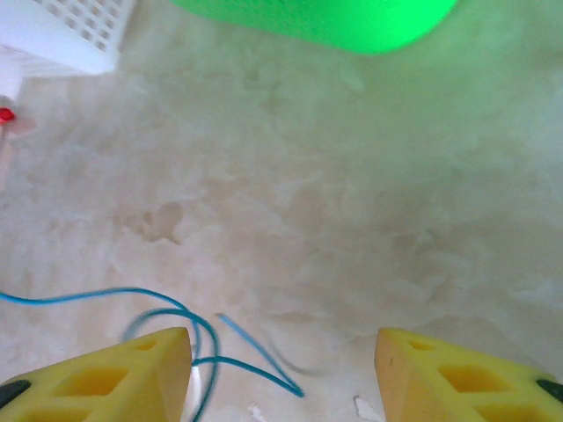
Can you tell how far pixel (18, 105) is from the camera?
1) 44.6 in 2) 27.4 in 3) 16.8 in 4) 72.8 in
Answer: 3
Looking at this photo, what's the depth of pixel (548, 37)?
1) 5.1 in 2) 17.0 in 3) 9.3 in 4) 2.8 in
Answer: 1
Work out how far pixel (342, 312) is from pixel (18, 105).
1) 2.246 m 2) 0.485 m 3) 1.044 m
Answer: 2
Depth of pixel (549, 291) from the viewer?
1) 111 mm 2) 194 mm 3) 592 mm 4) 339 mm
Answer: 1
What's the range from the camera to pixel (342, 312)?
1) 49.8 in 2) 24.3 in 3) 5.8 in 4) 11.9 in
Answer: 3
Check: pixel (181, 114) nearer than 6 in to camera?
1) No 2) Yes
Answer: 1
